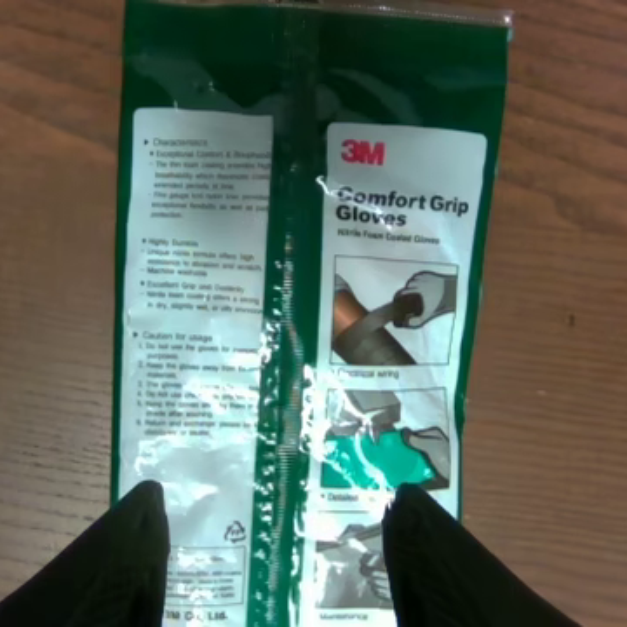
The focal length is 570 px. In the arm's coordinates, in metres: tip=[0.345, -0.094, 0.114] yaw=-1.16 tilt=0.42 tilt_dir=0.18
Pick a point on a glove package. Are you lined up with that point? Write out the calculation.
Glove package: at (312, 112)
Going straight down, the gripper lands at: (239, 392)
Offset right in the image ~ 0.024 m
Offset up in the image ~ 0.098 m
Image right, in the arm's axes = (cos(yaw), sin(yaw)) = (cos(-1.16), sin(-1.16)) = (0.399, -0.917)
Image up, in the arm's axes = (-sin(yaw), cos(yaw)) = (0.917, 0.399)
Move = offset right * image right + offset up * image up = 0.024 * (0.399, -0.917) + 0.098 * (0.917, 0.399) = (0.099, 0.017) m
Goal = tip + move = (0.345, -0.094) + (0.099, 0.017) = (0.444, -0.077) m
Length of the move = sqrt(0.099**2 + 0.017**2) = 0.100 m
Lined up (within 0.02 m)? 0.100 >= 0.02, so no
